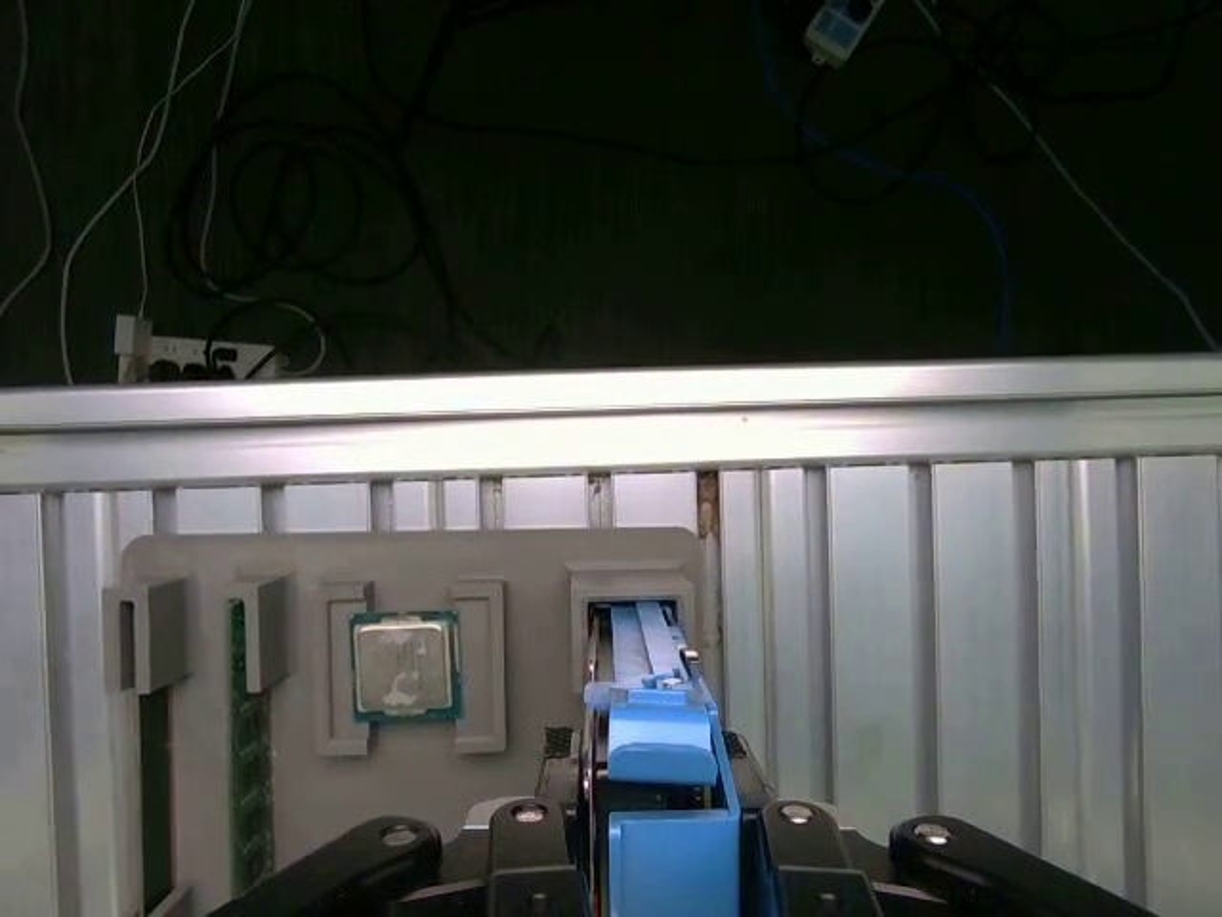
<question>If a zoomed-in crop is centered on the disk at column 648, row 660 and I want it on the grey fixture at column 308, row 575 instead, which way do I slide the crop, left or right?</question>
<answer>left</answer>
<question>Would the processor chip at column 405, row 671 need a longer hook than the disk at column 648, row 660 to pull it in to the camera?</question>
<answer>yes</answer>
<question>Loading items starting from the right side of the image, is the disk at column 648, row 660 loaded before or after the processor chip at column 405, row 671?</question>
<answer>before</answer>
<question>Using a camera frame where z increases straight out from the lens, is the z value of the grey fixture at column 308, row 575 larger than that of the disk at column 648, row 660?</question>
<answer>yes</answer>
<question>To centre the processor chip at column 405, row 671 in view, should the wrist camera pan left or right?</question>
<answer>left</answer>
